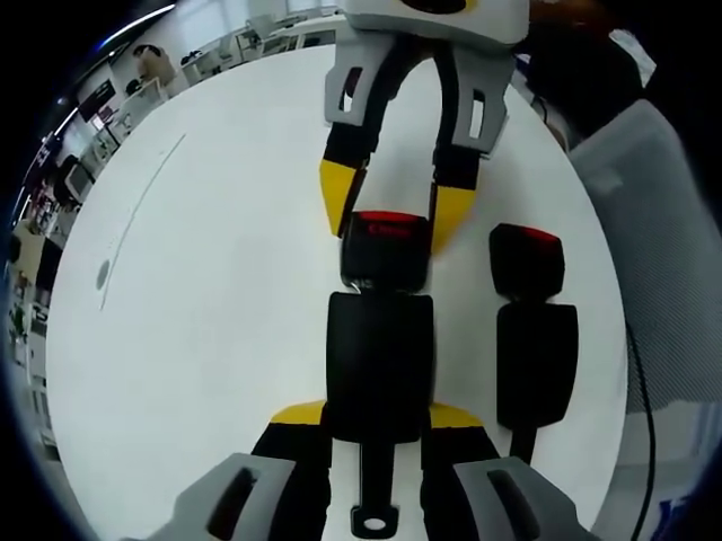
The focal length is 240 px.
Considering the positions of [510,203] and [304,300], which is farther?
[510,203]

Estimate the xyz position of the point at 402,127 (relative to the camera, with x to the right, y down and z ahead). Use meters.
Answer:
(0.031, -0.162, 0.201)

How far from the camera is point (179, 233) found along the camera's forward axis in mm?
165

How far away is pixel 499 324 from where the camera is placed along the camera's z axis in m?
0.128

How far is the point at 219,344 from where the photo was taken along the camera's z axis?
0.136 meters

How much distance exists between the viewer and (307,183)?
6.92 inches

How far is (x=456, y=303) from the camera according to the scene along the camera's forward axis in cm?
14.4

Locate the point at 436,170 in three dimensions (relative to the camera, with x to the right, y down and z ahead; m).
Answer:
(0.035, -0.064, 0.116)

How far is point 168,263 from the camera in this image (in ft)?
0.511

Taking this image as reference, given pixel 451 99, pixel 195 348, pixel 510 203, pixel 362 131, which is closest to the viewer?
pixel 451 99

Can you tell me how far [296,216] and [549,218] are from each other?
22.0cm

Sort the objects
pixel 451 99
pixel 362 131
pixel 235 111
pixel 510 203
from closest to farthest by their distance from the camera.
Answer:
1. pixel 451 99
2. pixel 362 131
3. pixel 510 203
4. pixel 235 111

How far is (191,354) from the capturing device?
0.132 meters

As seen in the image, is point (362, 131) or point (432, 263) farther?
point (432, 263)

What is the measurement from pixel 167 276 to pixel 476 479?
0.239 m

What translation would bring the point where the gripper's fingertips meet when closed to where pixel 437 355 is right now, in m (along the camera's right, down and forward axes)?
(0.036, -0.019, 0.019)

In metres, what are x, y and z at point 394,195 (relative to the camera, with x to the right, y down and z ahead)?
(0.017, -0.070, 0.171)

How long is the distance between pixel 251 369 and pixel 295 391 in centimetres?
3.2

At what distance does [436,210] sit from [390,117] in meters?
0.160

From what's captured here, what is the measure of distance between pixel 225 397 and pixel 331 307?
99 mm

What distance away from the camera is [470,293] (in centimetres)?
14.6

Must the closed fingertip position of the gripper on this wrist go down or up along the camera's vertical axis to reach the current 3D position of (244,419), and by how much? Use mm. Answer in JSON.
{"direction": "down", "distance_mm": 25}

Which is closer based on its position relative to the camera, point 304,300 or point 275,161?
point 304,300

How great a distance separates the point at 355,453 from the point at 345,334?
0.248ft

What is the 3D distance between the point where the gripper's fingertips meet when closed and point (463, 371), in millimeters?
55

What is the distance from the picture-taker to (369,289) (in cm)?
13.4

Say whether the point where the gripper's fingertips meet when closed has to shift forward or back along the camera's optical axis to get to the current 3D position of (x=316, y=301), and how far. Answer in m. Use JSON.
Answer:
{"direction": "forward", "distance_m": 0.030}
